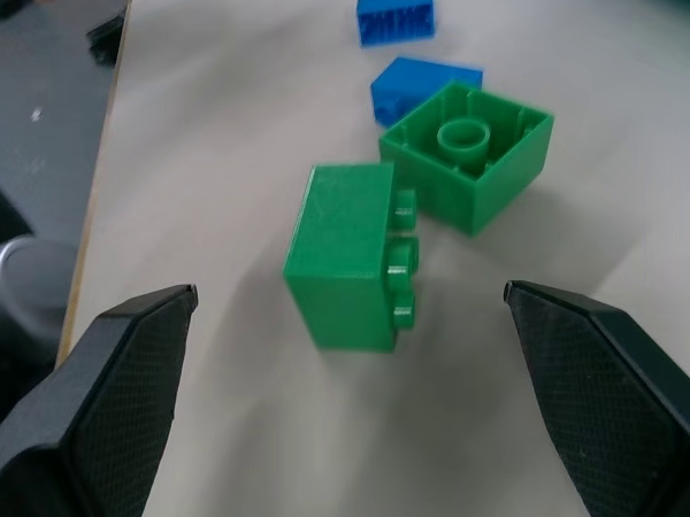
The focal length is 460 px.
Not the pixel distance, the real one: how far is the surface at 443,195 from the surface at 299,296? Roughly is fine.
Approximately 5 cm.

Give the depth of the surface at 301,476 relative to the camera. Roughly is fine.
Approximately 10 cm.

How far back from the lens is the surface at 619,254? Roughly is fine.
Maybe 12 cm.

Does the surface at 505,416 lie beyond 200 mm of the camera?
Nope.

